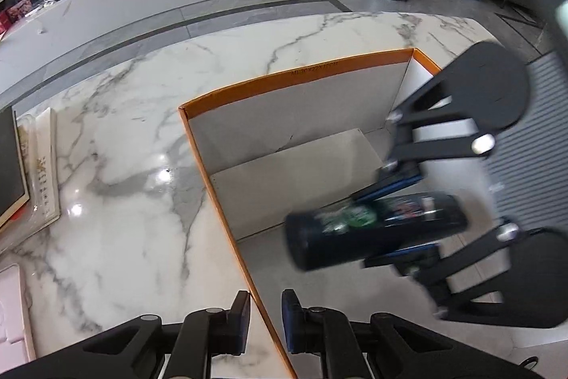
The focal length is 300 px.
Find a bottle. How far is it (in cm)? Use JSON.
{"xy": [322, 238], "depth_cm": 16.0}
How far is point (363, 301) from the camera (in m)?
0.238
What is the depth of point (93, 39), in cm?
113.1
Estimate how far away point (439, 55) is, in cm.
38.8
